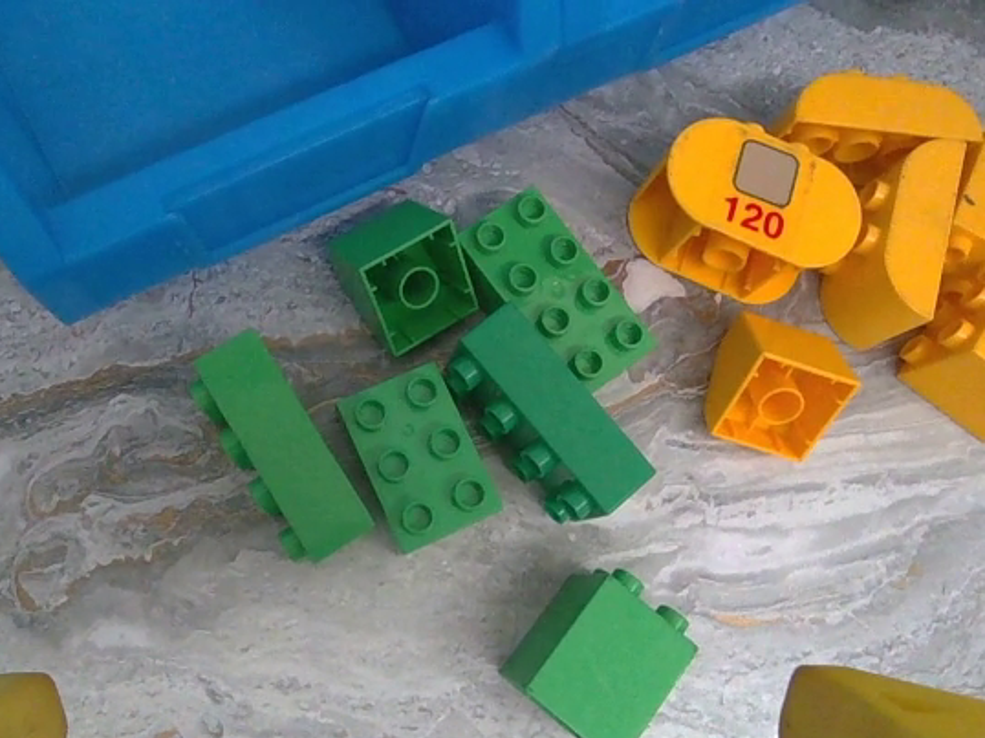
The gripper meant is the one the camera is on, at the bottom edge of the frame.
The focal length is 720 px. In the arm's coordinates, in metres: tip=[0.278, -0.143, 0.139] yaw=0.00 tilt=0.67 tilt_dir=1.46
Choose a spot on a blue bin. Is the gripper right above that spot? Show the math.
Blue bin: pixel (125, 141)
Going straight down, the gripper lands at: (379, 648)
Offset right in the image ≈ -0.085 m
Offset up in the image ≈ 0.158 m
Image right, in the arm's axes = (cos(yaw), sin(yaw)) = (cos(0.00), sin(0.00)) = (1.000, 0.000)
Image up, in the arm's axes = (-sin(yaw), cos(yaw)) = (0.000, 1.000)
Move = offset right × image right + offset up × image up = -0.085 × (1.000, 0.000) + 0.158 × (0.000, 1.000) = (-0.085, 0.158) m
Target = tip + move = (0.278, -0.143) + (-0.085, 0.158) = (0.193, 0.015) m
Length of the move = √((-0.085)² + 0.158²) = 0.179 m
Lined up (within 0.02 m)? 0.179 ≥ 0.02, so no
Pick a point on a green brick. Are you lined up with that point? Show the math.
Green brick: pixel (601, 660)
Going straight down, the gripper lands at: (379, 648)
Offset right in the image ≈ 0.057 m
Offset up in the image ≈ -0.001 m
Image right, in the arm's axes = (cos(yaw), sin(yaw)) = (cos(0.00), sin(0.00)) = (1.000, 0.000)
Image up, in the arm's axes = (-sin(yaw), cos(yaw)) = (0.000, 1.000)
Move = offset right × image right + offset up × image up = 0.057 × (1.000, 0.000) + (-0.001) × (0.000, 1.000) = (0.057, -0.001) m
Target = tip + move = (0.278, -0.143) + (0.057, -0.001) = (0.335, -0.144) m
Length of the move = √(0.057² + (-0.001)²) = 0.057 m
Lined up (within 0.02 m)? 0.057 ≥ 0.02, so no
